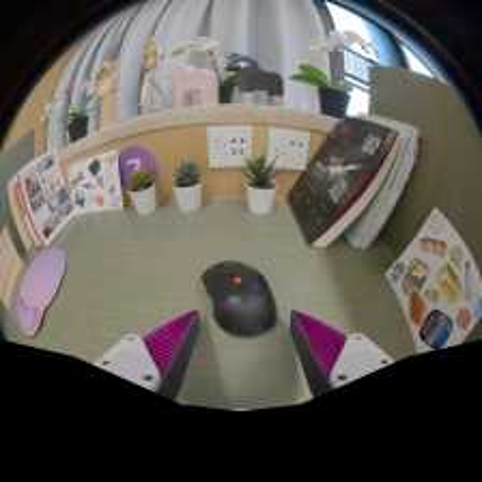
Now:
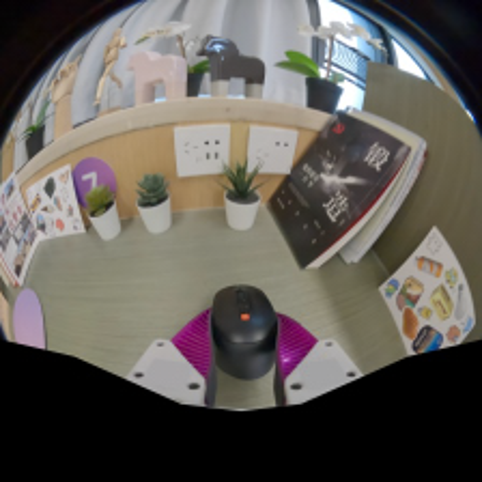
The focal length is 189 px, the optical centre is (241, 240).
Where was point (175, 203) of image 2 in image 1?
[206, 190]
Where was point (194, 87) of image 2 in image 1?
[226, 97]
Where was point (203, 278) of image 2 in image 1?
[220, 244]
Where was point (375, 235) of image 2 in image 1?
[379, 220]
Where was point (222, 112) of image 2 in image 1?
[246, 117]
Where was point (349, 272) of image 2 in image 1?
[356, 255]
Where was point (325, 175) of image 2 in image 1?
[332, 167]
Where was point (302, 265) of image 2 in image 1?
[309, 243]
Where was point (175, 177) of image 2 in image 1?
[207, 167]
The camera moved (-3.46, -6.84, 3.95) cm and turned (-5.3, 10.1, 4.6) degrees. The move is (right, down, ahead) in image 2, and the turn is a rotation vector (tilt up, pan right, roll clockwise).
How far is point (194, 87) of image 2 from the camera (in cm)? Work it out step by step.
Match in image 1: (226, 97)
Lens distortion: too large to triangulate
Depth ≈ 35.3 cm
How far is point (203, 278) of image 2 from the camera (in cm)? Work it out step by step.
Match in image 1: (220, 244)
Lens distortion: small
With the camera's turn undone = (220, 244) rotated by (5.3, -10.1, -4.6) degrees = (185, 229)
Parallax in y = 229 - 278 = -49 px
Pixels from centre = 229 - 240 = -11 px
Depth = (focal length * move down - pixels from centre * move ahead) / parallax = (189 * (-6.84) - (-11) * 3.95) / (-49) = (-1292.76 - (-43.45)) / (-49) = -1249.31 / (-49) = 25.5 cm
